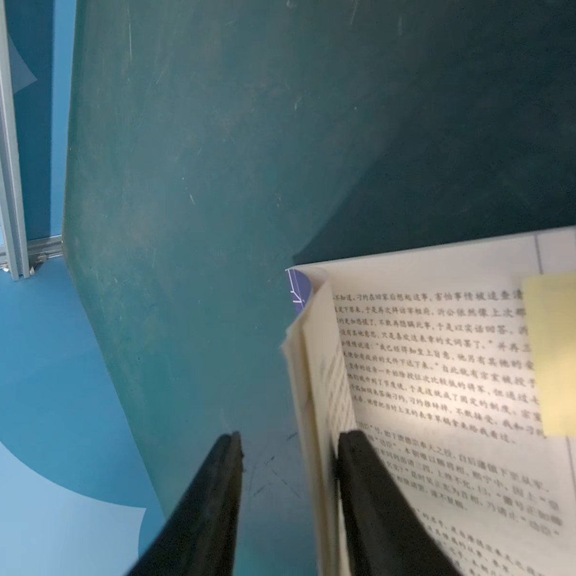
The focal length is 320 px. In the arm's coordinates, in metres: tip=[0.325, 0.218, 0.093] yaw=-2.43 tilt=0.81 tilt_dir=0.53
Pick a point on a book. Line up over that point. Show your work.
Book: pixel (408, 349)
Where the gripper would land: (411, 352)
Offset right in the image ≈ -0.002 m
Offset up in the image ≈ 0.001 m
Image right, in the arm's axes = (cos(yaw), sin(yaw)) = (cos(-2.43), sin(-2.43)) = (-0.757, -0.653)
Image up, in the arm's axes = (-sin(yaw), cos(yaw)) = (0.653, -0.757)
Move = offset right × image right + offset up × image up = -0.002 × (-0.757, -0.653) + 0.001 × (0.653, -0.757) = (0.002, 0.001) m
Goal = tip + move = (0.325, 0.218) + (0.002, 0.001) = (0.327, 0.219) m
Distance to move = √(0.002² + 0.001²) = 0.002 m
Lined up already (within 0.02 m)? 0.002 < 0.02, so yes
